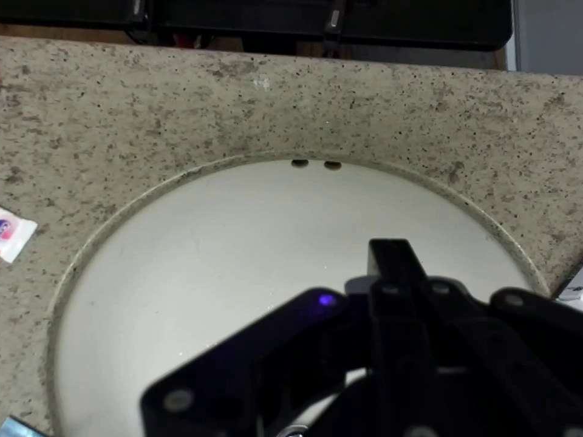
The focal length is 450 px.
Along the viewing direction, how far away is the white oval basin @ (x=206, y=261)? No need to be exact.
The camera is 0.38 m from the white oval basin @ (x=206, y=261).
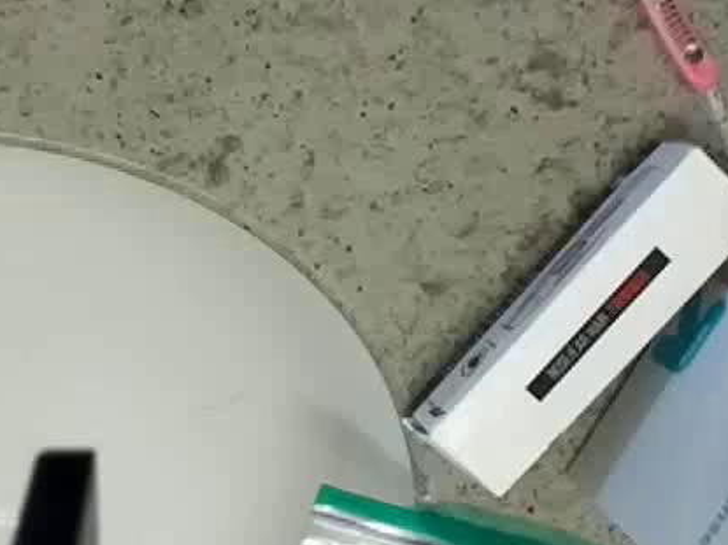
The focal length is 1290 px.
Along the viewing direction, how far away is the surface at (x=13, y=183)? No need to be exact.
The camera is 0.52 m from the surface at (x=13, y=183).
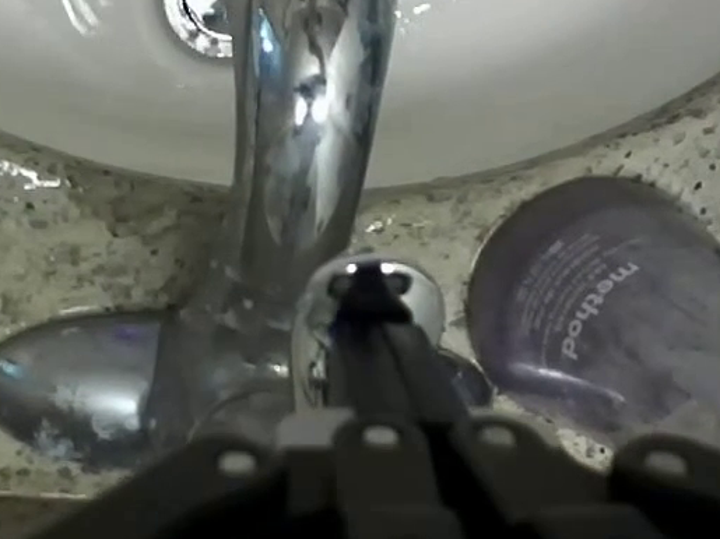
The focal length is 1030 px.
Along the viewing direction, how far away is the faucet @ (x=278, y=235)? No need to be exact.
The camera is 0.25 m from the faucet @ (x=278, y=235).
